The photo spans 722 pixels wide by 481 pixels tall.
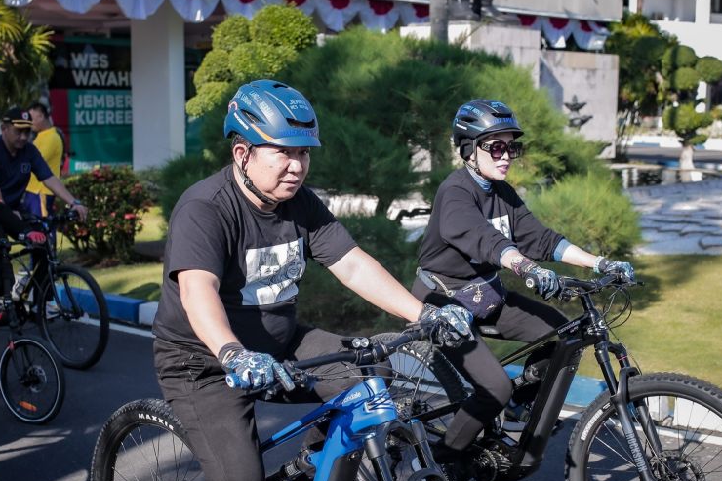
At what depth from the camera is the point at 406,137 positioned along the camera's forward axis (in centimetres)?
954

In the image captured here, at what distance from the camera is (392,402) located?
3314 millimetres

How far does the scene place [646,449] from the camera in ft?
14.2

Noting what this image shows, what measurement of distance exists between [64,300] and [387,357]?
16.8 feet

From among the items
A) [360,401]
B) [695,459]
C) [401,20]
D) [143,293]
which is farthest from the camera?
[401,20]

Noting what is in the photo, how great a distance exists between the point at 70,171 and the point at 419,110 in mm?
15330

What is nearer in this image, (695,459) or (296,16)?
(695,459)

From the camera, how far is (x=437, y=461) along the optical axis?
16.1 ft

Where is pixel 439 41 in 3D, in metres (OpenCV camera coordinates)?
(0.76, -1.92, 10.56)

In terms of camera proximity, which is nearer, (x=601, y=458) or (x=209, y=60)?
(x=601, y=458)

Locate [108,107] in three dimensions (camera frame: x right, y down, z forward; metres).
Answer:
(-5.60, -2.94, 24.34)

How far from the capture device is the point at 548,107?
9.67 metres

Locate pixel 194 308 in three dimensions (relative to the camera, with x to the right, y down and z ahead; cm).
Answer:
(-52, 21, 342)

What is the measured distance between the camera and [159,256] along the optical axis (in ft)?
43.4

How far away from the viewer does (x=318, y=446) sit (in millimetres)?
3549

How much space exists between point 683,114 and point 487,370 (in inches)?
791

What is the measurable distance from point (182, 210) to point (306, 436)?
85cm

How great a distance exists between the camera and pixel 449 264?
5.19 meters

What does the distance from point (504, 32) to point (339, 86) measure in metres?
9.56

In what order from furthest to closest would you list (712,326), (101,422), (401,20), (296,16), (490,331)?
(401,20) > (296,16) > (712,326) > (101,422) > (490,331)

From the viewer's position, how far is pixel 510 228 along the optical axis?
5192 millimetres

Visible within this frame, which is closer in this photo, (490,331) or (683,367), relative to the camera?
(490,331)

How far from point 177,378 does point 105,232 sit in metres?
9.25
